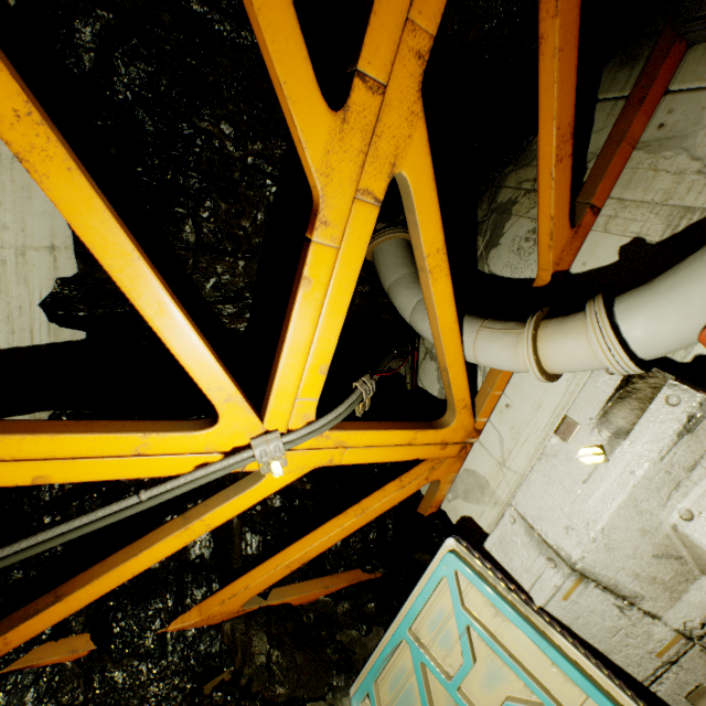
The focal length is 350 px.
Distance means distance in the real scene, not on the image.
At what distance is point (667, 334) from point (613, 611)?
210cm

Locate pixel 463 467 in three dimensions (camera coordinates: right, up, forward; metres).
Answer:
(1.33, -1.37, 4.23)

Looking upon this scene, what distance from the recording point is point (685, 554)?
2369 mm

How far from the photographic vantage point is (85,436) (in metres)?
2.23

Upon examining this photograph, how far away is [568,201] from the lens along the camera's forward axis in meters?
2.97

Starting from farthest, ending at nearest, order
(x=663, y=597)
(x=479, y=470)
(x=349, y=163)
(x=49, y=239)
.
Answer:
1. (x=479, y=470)
2. (x=49, y=239)
3. (x=663, y=597)
4. (x=349, y=163)

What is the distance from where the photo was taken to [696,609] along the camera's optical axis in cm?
240

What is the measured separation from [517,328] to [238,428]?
2376mm

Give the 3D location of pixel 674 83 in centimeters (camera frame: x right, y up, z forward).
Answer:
(255, 214, 280)

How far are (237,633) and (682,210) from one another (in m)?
5.53

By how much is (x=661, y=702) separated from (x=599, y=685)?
683mm

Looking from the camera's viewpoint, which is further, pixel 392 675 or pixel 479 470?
pixel 479 470

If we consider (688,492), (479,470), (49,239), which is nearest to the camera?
(688,492)

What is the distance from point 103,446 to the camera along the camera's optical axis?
231 cm

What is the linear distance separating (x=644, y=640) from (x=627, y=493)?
3.82ft

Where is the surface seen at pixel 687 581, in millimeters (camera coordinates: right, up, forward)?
(2271, -1553, 2395)

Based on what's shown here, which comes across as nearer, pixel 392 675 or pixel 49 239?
pixel 49 239

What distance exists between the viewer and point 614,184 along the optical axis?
3100mm

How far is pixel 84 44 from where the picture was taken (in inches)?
97.5

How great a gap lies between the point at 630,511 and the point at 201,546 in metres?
4.09

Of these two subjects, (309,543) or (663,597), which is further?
(309,543)

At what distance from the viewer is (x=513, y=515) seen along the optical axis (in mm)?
3160

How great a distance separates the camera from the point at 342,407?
9.98 ft
